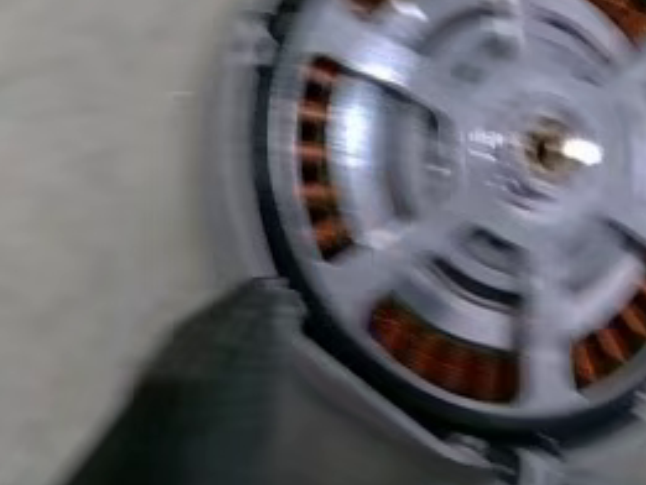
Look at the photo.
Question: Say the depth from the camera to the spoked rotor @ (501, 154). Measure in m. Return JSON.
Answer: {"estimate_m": 0.136}

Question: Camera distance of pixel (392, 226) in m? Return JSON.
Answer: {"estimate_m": 0.131}

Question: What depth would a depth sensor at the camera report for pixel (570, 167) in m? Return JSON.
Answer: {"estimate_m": 0.140}

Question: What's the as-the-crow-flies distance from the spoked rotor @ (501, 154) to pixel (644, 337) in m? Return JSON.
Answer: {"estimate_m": 0.036}

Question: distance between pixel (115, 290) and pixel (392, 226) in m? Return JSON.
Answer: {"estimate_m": 0.037}

